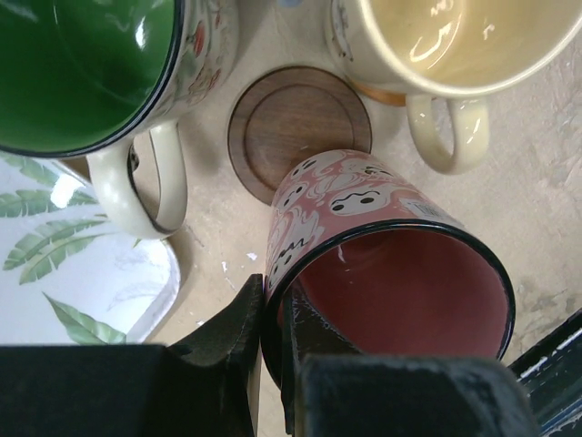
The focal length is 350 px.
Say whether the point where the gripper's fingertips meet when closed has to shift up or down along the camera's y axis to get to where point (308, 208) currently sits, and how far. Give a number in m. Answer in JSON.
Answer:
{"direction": "up", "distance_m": 0.030}

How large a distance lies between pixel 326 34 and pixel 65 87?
13.9cm

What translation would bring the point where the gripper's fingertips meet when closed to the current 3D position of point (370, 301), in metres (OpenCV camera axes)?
(0.047, 0.017, 0.037)

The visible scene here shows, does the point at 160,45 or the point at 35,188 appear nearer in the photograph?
the point at 160,45

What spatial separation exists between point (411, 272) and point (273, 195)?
0.328ft

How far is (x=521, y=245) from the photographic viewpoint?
256 mm

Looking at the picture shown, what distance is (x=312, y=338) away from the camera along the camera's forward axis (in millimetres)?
81

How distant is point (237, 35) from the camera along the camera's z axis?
191mm

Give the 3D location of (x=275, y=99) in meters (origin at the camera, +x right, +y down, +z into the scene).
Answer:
(-0.012, -0.073, 0.211)

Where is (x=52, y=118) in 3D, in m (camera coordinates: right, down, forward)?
(-0.097, -0.041, 0.139)

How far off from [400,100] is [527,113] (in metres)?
0.09

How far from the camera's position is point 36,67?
6.24 inches

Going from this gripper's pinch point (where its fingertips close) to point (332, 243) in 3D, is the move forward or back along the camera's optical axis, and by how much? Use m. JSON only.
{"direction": "back", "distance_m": 0.044}

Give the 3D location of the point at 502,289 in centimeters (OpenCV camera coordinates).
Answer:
(6.9, 2.3, 11.7)

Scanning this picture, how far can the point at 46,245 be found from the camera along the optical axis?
240 mm

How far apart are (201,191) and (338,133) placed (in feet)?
0.32

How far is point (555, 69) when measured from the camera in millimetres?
214

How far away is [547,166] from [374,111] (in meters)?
0.13

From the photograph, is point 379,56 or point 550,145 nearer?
point 379,56

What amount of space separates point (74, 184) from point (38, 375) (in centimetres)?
23.2

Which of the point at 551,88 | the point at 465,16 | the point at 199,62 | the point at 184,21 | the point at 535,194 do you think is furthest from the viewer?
the point at 535,194

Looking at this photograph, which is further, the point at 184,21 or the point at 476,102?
the point at 476,102

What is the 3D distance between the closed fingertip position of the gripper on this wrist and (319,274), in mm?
63

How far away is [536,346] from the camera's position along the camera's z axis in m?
0.29

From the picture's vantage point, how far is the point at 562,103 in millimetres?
222

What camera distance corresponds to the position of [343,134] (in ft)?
0.72

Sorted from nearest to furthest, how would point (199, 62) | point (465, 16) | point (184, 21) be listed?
point (184, 21)
point (199, 62)
point (465, 16)
